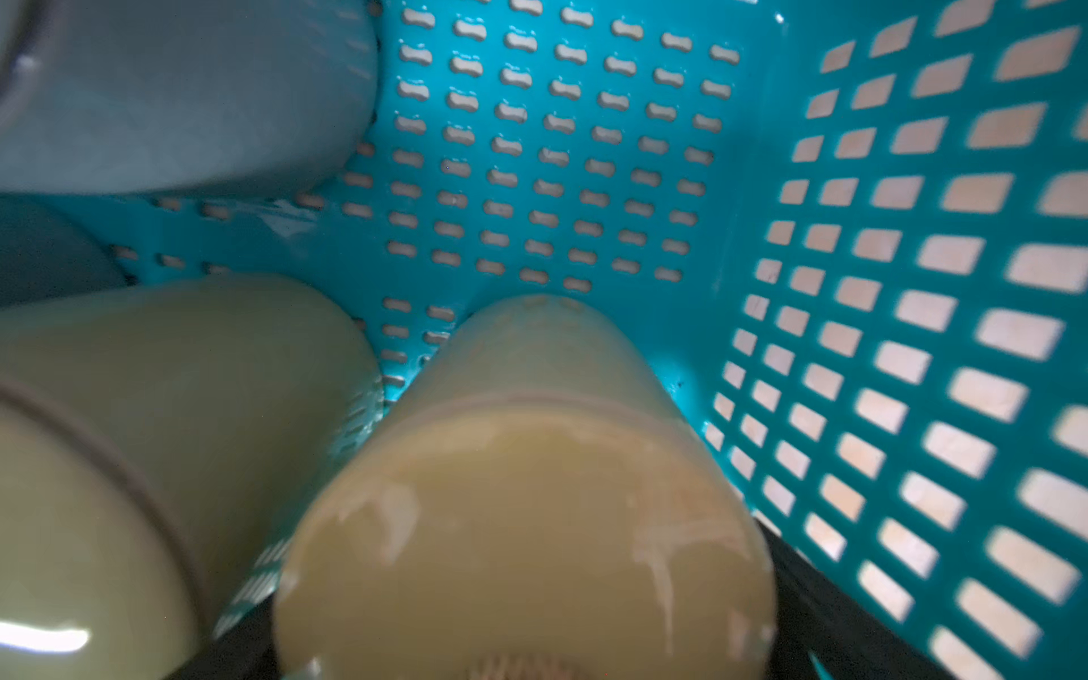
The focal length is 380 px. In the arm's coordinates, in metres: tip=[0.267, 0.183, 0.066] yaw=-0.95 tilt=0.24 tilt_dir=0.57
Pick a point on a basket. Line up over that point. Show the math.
Basket: pixel (799, 182)
Spot straight below the gripper: (545, 438)
Gap right in the picture ≈ 0.076 m
Gap up in the picture ≈ 0.089 m
Picture right, in the arm's axes = (cos(yaw), sin(yaw)) = (cos(-0.95), sin(-0.95)) = (0.582, -0.813)
Picture up, in the arm's axes = (-sin(yaw), cos(yaw)) = (0.813, 0.582)
Move = gap right · picture right + gap up · picture up = 0.076 · (0.582, -0.813) + 0.089 · (0.813, 0.582) = (0.117, -0.010) m
Goal = tip + move = (0.267, 0.183) + (0.117, -0.010) = (0.384, 0.173) m
Distance to move = √(0.117² + (-0.010)²) = 0.117 m
Lined up before the move (within 0.02 m)? 0.117 ≥ 0.02, so no
